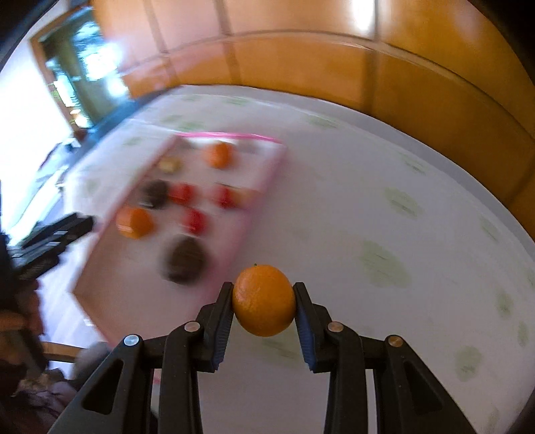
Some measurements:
**Question:** If the dark wrinkled fruit at pixel 186,259 were tagged 'small' and the pink-rimmed tray at pixel 121,288 tagged 'large', would the tags be wrong?
**Answer:** No

**Question:** Would an on-camera flash light the small orange at pixel 262,294 more strongly than the red tomato at pixel 194,222?
**Answer:** Yes

**Question:** If you moved each item into the custom-cut foam slot meant for the other, which would drop in easily, the dark wrinkled fruit at pixel 186,259 or the pink-rimmed tray at pixel 121,288?
**Answer:** The dark wrinkled fruit

